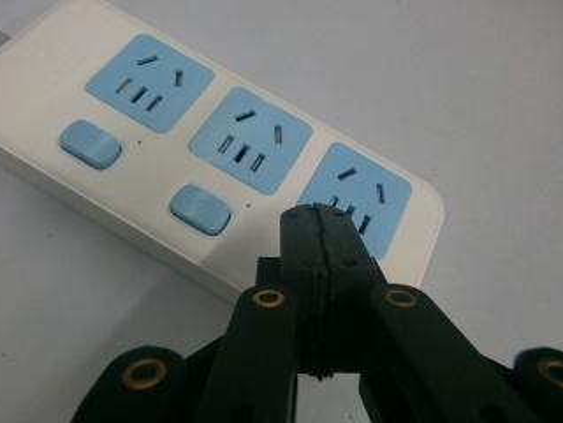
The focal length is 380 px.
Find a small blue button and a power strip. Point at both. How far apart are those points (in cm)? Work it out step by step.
Small blue button: at (199, 208), depth ≈ 12.2 cm
Power strip: at (173, 152), depth ≈ 12.9 cm
Difference in the image plane ≈ 2.2 cm
Depth difference = 12.9 - 12.2 = 0.7 cm
Straight-line distance = √(difference in the image plane² + depth difference²) = √(2.2² + 0.7²) = 2.3 cm
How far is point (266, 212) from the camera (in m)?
0.127
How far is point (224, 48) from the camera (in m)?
0.187
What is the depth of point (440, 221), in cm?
13.7
